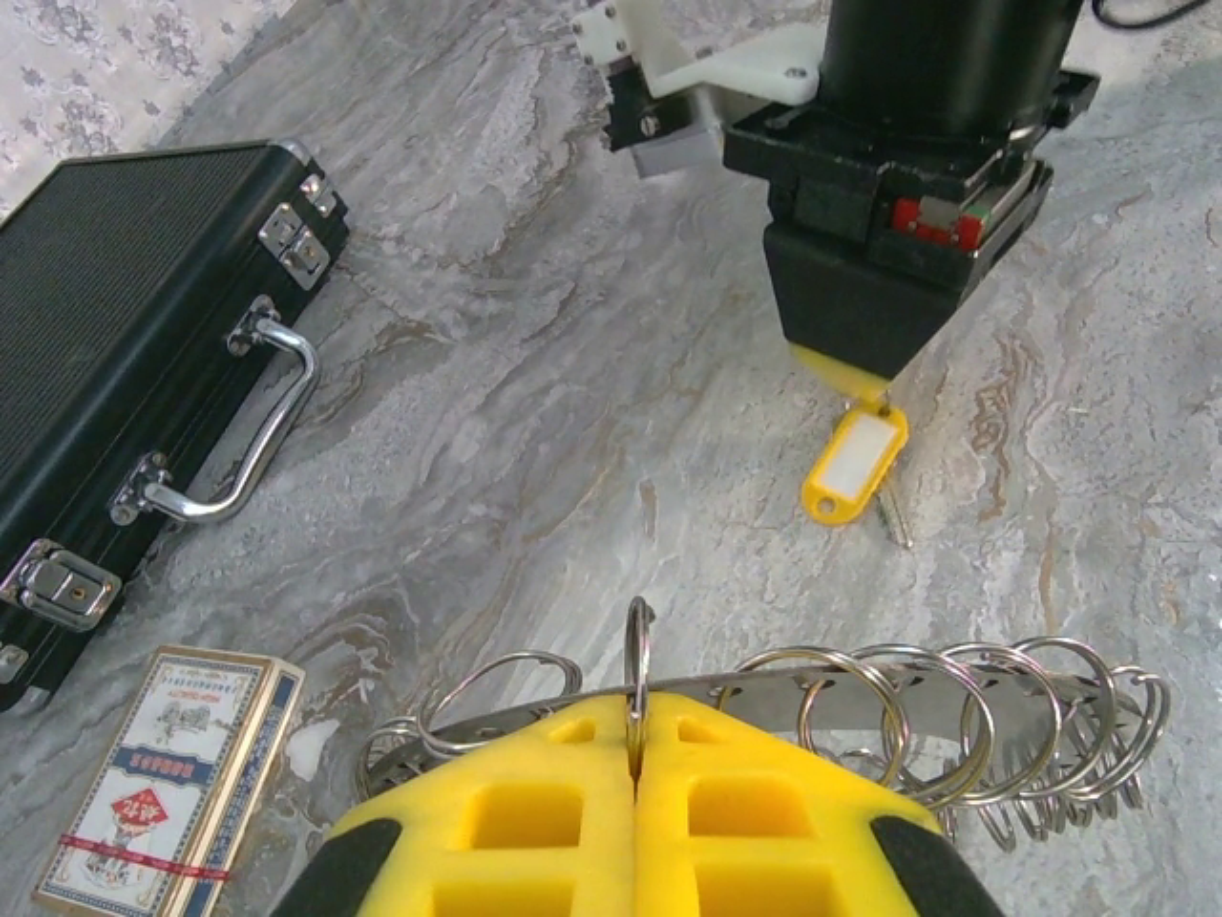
(1) how long is the yellow tag actually, not in the image
Roughly is fine.
Solution: 4 cm
(2) Would the yellow tag make it through a 1 cm-wide passage?
Solution: No
(3) i need the depth for the yellow tag
Roughly is fine.
Solution: 25 cm
(4) What is the true 3D distance from the key at pixel (x=894, y=516) to the yellow tag at pixel (x=852, y=467)? Roughly is fine.
Solution: 2 cm
